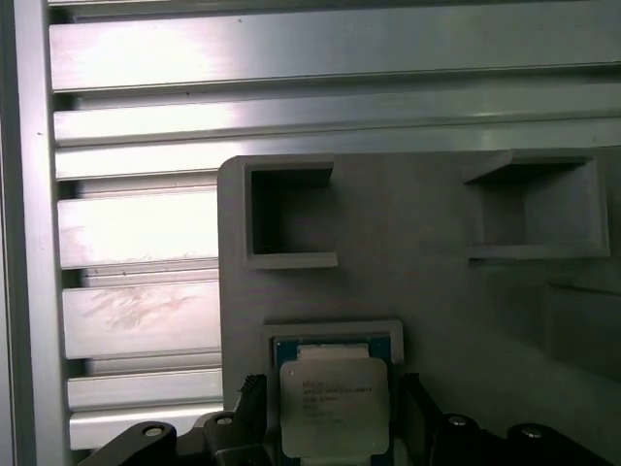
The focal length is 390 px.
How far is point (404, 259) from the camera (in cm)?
16.8
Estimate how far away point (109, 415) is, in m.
0.170
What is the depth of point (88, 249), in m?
0.171
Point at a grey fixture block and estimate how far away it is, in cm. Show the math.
Location: (539, 204)
Opposite edges: (473, 207), (604, 202)
Size in pixels = √((604 - 473)² + (207 - 202)²) = 131 px
True size ≈ 4.8 cm
Depth = focal length × true size / size in pixels = 390 × 4.8 / 131 = 14.3 cm
